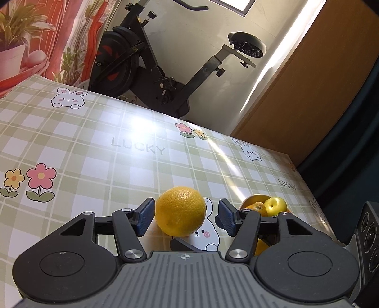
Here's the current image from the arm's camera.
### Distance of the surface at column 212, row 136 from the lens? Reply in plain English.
The distance between the lens and the surface at column 212, row 136 is 0.411 metres.

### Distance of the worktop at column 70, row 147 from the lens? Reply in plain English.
The distance between the lens and the worktop at column 70, row 147 is 0.202 metres.

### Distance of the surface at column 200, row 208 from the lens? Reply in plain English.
The distance between the lens and the surface at column 200, row 208 is 0.171 metres.

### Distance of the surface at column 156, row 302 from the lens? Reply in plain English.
The distance between the lens and the surface at column 156, row 302 is 0.038 metres.

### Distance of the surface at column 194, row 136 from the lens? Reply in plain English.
The distance between the lens and the surface at column 194, row 136 is 0.370 metres.

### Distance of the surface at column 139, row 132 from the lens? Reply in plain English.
The distance between the lens and the surface at column 139, row 132 is 0.293 metres.

